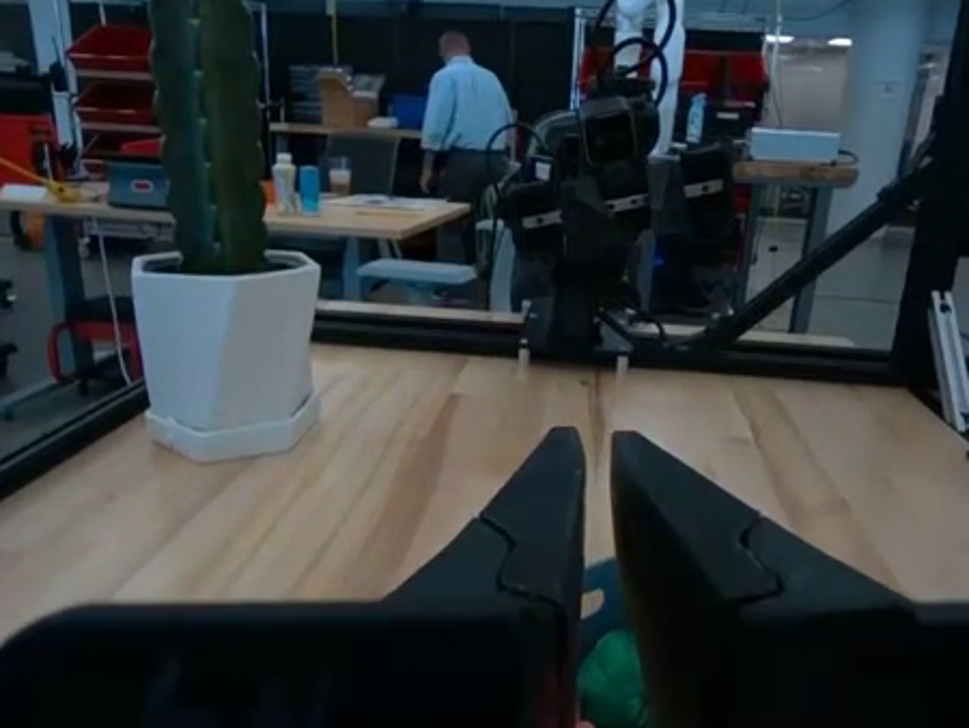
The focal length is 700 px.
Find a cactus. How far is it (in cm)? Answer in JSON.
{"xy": [205, 63], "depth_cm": 46.3}
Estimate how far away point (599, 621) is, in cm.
32.0
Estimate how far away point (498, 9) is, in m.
4.387
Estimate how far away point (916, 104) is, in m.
4.607
